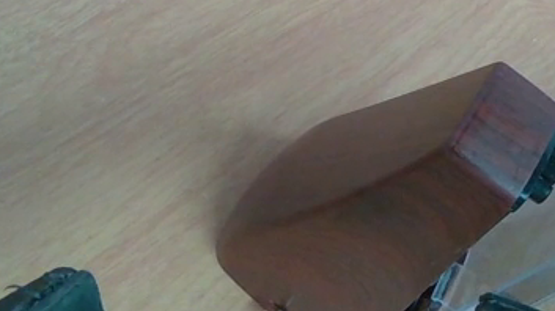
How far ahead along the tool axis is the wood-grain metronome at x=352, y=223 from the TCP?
101 millimeters
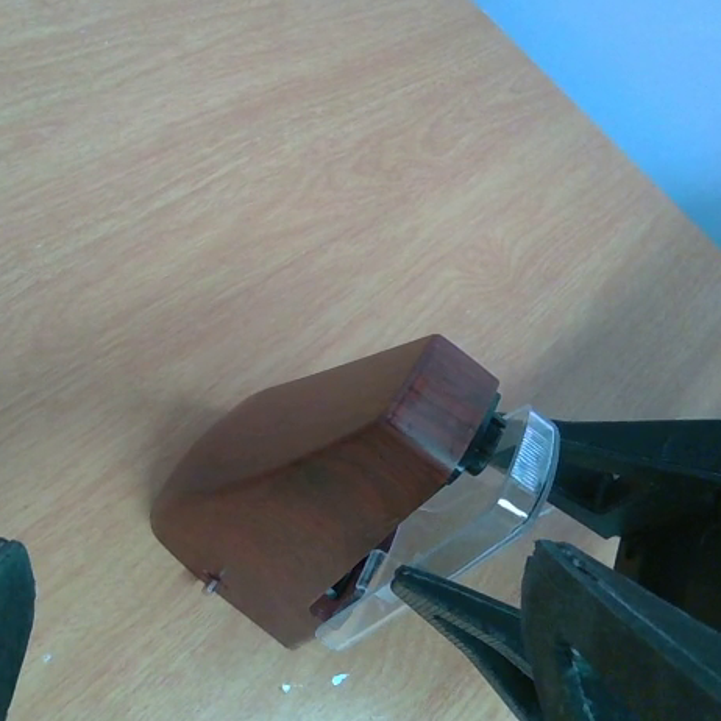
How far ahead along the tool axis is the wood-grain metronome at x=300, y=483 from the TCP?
95 millimeters
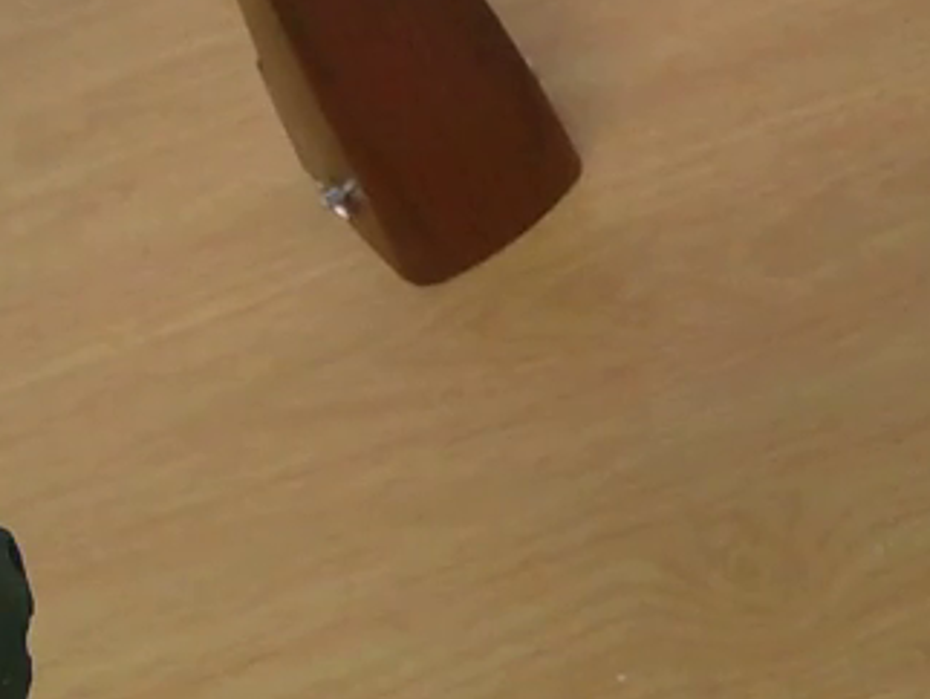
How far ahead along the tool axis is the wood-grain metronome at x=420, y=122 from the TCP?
297 millimeters
